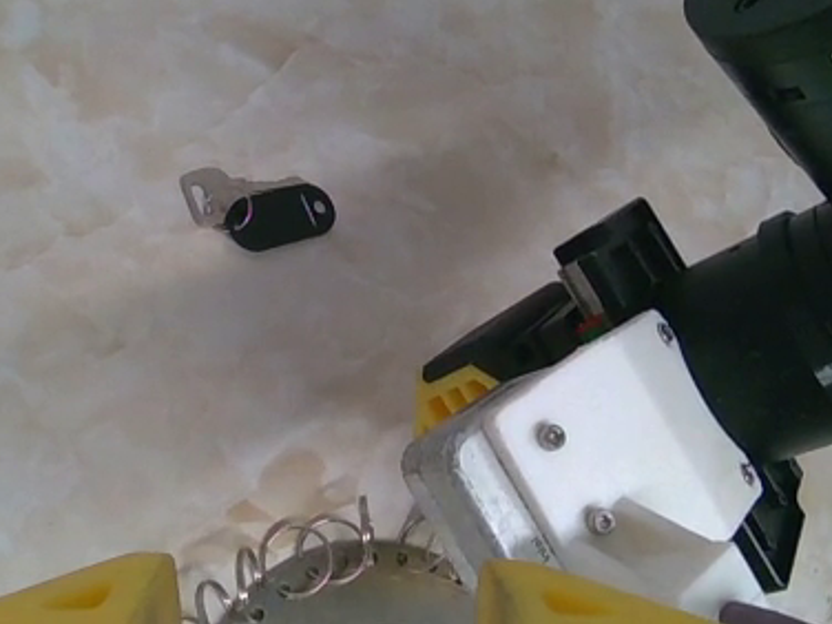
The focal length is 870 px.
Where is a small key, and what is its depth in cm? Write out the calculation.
Pixel: (264, 217)
Endpoints: (188, 205), (333, 221)
Apparent span = √((333 - 188)² + (221 - 205)²) = 146 px
Real span ≈ 5.8 cm
Depth = focal length · real span / apparent span = 870 · 5.8 / 146 = 34.6 cm
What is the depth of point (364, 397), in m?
0.322
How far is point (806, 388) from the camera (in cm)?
20.6
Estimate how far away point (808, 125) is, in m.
0.162
